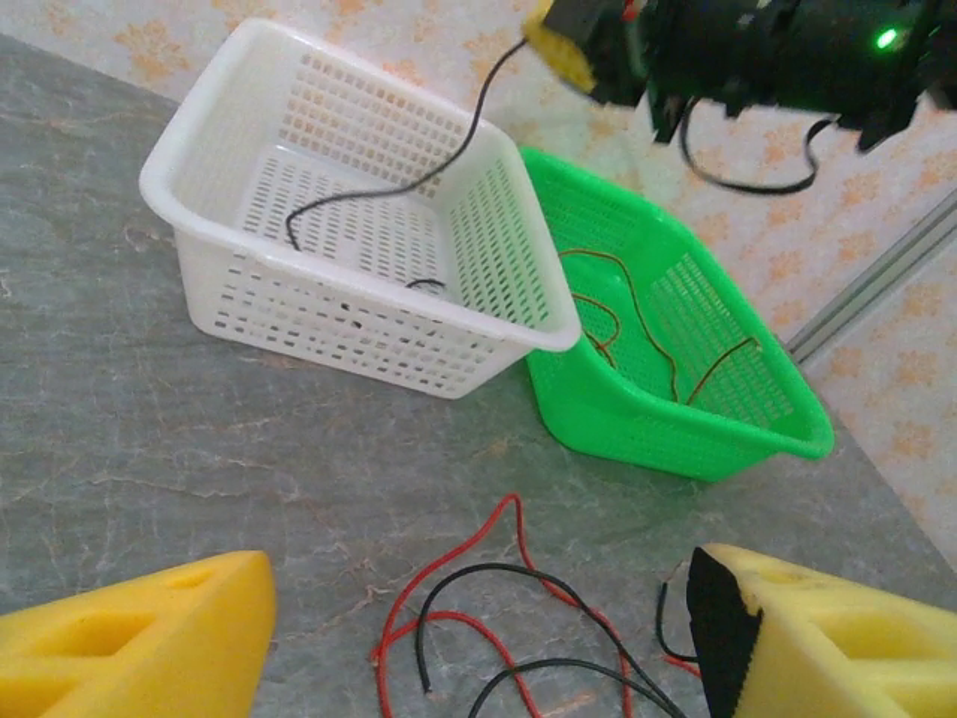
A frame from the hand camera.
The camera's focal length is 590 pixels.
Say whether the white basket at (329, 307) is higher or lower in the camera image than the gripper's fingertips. higher
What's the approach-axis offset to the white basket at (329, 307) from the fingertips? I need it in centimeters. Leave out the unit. 24.2
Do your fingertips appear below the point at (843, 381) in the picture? yes
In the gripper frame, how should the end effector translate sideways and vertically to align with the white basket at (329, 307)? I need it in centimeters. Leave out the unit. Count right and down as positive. (-8.5, 4.6)
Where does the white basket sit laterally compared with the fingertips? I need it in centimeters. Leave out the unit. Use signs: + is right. -8.5
